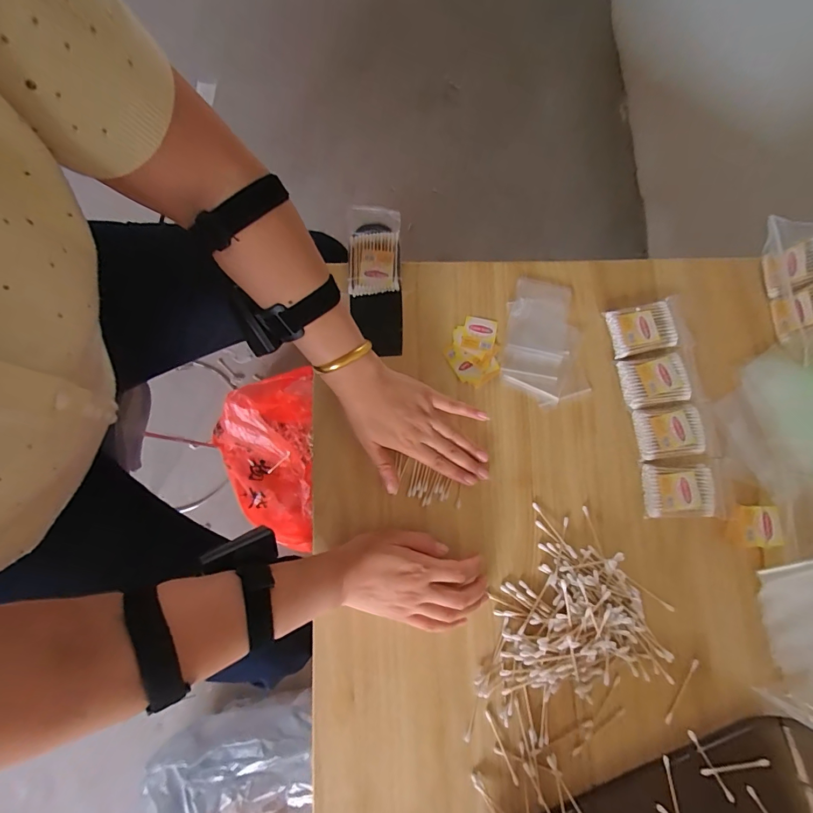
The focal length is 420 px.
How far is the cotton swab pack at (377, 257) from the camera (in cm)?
51.2
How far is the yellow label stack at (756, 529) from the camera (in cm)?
45.2
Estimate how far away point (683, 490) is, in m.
0.457
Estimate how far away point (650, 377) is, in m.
0.477
